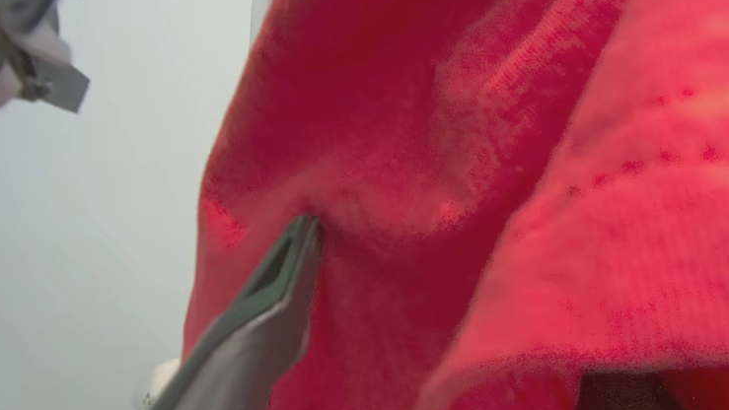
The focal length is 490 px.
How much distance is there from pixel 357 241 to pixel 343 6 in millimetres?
54

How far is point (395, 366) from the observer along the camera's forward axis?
11.2cm

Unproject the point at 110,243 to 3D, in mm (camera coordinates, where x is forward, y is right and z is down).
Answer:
(585, -295, 45)

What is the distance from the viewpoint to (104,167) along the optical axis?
1.788 feet

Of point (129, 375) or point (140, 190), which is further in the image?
point (129, 375)

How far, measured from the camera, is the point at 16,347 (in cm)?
53.9

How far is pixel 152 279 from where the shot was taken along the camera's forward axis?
65.1 cm

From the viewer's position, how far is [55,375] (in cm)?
58.7

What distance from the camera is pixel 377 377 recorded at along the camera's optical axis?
0.115m

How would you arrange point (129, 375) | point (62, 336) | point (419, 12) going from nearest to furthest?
1. point (419, 12)
2. point (62, 336)
3. point (129, 375)

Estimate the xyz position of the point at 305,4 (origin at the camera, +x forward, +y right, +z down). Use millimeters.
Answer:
(111, -13, -46)

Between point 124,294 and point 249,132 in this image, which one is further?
point 124,294

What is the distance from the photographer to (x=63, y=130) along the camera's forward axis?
498 mm

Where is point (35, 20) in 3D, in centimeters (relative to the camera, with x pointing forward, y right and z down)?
(9.4, -6.3, -3.6)

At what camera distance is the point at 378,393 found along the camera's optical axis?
0.116 metres

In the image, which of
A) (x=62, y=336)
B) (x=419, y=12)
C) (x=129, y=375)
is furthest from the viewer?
(x=129, y=375)

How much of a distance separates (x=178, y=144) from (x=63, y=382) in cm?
31.6

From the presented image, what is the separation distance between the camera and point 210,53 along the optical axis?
59.8 centimetres

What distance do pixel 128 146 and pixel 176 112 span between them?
68 millimetres

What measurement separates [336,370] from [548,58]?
8.5 cm

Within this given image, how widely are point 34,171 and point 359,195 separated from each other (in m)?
0.500

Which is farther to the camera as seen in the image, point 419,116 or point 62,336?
point 62,336

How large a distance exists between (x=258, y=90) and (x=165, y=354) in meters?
0.692
